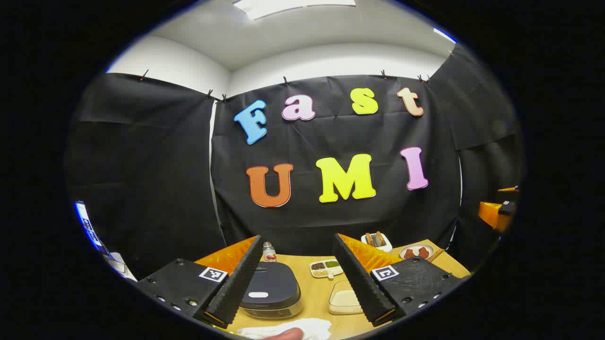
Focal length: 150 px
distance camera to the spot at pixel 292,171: 911 millimeters
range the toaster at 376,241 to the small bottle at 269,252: 477 millimeters
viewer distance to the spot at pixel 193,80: 1034 millimeters
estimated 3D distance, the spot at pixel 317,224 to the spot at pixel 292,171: 387 millimeters
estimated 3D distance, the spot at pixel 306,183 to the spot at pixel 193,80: 1725 millimeters
